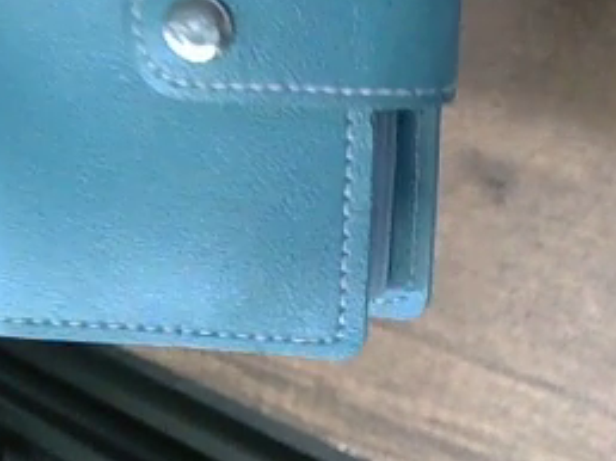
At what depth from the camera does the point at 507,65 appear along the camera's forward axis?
8.66 inches

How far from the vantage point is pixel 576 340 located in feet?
0.709

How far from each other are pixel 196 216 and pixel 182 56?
0.024 metres

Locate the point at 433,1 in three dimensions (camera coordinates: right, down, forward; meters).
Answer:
(0.019, -0.033, 0.138)

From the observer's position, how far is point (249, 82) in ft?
0.464

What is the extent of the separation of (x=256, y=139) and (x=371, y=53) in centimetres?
2.2

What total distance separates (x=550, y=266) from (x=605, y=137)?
3.4 centimetres

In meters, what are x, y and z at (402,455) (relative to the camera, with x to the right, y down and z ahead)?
(0.026, 0.062, 0.254)

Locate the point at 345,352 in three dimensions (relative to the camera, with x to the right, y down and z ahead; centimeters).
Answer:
(0.6, 2.0, 15.1)

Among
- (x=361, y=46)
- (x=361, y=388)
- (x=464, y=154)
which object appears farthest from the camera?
(x=361, y=388)

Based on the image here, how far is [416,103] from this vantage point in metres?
0.141

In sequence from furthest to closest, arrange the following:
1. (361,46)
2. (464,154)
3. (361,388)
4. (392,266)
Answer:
(361,388)
(464,154)
(392,266)
(361,46)

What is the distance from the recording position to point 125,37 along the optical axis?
14.4cm

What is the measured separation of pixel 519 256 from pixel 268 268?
9.4cm

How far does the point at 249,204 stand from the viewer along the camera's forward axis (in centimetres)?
14.8

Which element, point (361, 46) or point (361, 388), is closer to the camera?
point (361, 46)

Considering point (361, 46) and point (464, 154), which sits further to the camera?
point (464, 154)

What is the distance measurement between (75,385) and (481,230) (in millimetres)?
178

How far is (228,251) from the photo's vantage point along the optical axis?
15.0cm

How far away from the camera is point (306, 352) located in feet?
0.500

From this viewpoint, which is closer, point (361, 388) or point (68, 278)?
point (68, 278)

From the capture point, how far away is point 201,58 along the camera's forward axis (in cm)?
14.1

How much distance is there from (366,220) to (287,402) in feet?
0.472
